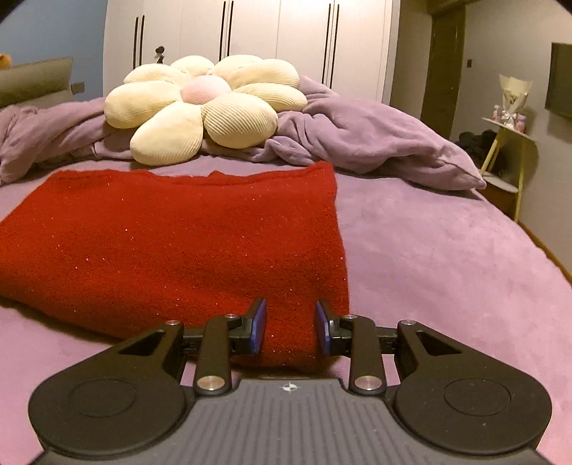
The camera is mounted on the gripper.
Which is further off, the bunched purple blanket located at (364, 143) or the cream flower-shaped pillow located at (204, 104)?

the cream flower-shaped pillow

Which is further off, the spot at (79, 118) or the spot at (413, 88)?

the spot at (413, 88)

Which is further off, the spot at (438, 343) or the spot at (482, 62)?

the spot at (482, 62)

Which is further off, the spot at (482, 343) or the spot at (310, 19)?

the spot at (310, 19)

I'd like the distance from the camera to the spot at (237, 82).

24.4 inches

